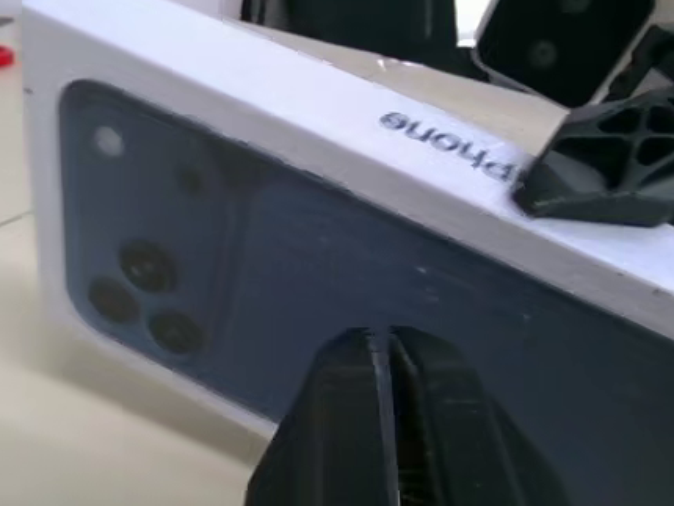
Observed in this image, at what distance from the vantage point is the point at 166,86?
0.120 meters

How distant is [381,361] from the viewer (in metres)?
0.080

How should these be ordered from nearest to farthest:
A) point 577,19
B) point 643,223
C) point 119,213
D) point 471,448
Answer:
1. point 471,448
2. point 643,223
3. point 119,213
4. point 577,19

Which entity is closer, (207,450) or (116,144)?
(116,144)

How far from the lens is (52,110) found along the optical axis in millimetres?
136

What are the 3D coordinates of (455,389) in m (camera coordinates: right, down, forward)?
(0.014, 0.016, 0.071)

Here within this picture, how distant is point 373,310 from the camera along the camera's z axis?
127 mm

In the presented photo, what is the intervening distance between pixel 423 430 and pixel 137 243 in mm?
102

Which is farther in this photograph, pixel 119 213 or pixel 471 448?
pixel 119 213

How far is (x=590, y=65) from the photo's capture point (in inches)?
7.52

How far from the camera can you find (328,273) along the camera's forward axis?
0.420 feet

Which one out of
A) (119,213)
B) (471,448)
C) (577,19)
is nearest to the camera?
(471,448)

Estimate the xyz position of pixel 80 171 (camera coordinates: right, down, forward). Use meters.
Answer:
(-0.059, -0.019, 0.142)

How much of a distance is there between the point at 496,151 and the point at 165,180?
0.226 feet

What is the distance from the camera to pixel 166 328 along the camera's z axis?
16.0 centimetres

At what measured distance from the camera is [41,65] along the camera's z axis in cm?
13.0

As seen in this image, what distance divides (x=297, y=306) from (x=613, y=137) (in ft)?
0.233

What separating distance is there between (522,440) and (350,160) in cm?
6.2

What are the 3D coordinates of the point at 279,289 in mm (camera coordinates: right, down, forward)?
(-13, 8, 135)

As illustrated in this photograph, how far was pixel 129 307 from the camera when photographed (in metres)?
0.163

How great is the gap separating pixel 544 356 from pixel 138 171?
93 mm

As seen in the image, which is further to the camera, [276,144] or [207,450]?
[207,450]
